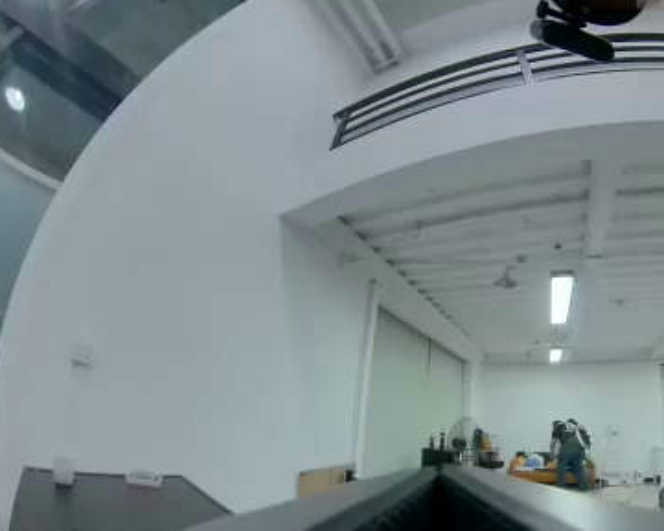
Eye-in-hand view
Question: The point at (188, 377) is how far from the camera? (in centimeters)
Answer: Approx. 126.9 cm

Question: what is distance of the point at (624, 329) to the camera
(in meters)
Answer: Approx. 2.411 m

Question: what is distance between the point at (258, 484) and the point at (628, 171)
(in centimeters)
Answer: Approx. 273.3 cm

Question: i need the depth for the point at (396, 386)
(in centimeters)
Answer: Approx. 280.0 cm

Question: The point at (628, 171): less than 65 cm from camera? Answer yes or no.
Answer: No

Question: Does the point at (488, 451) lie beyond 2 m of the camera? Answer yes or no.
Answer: Yes

